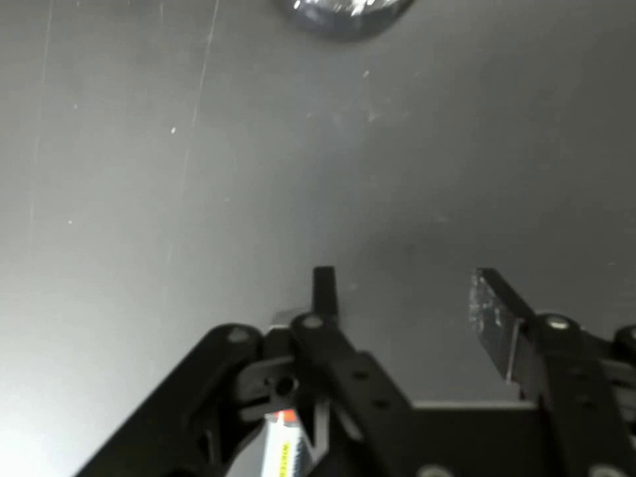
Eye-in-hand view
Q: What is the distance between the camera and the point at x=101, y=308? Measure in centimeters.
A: Roughly 23.5 cm
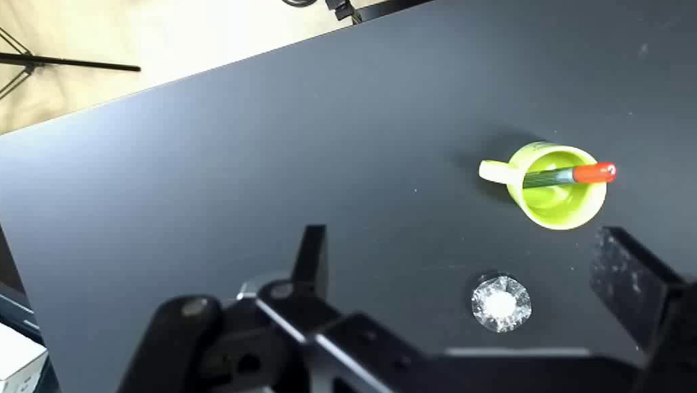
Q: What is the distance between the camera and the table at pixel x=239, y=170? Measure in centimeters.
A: Roughly 65.2 cm
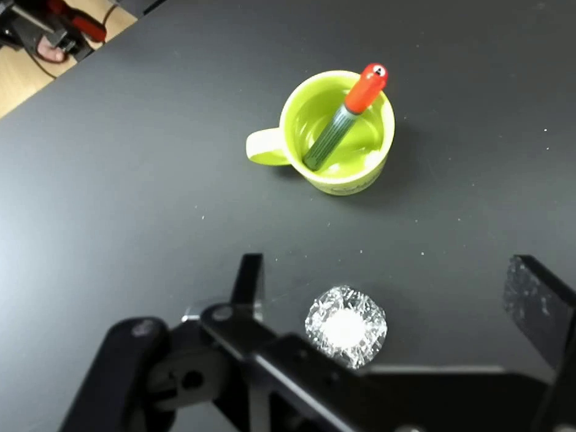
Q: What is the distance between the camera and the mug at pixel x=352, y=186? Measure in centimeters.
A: Roughly 36.6 cm
